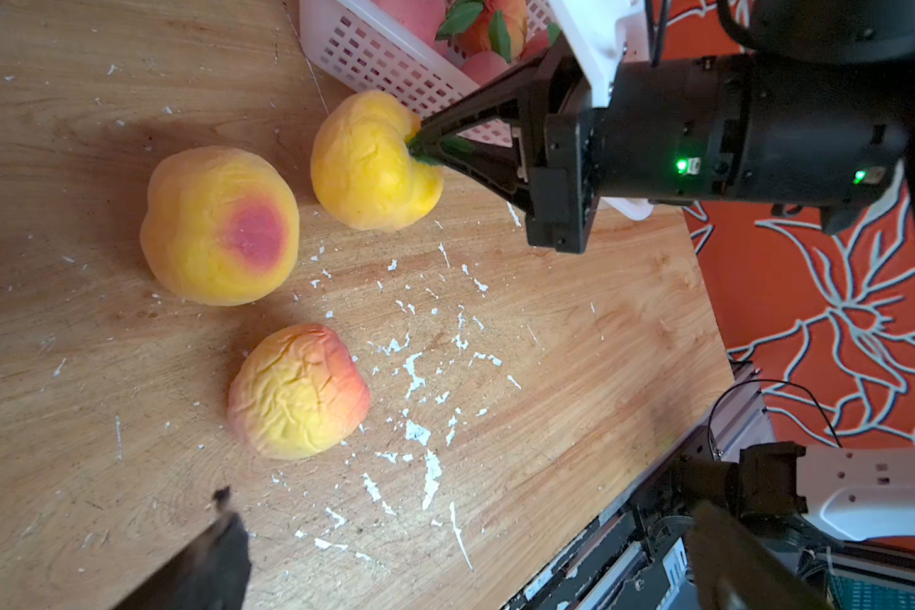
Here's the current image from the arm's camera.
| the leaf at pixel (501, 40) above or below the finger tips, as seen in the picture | Above. |
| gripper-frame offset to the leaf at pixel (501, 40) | Right: 39 mm, then up: 105 mm, then forward: 344 mm. |
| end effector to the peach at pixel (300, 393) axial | 108 mm. |
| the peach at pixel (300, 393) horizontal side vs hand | Left. |
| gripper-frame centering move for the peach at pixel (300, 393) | Left: 79 mm, then down: 51 mm. |
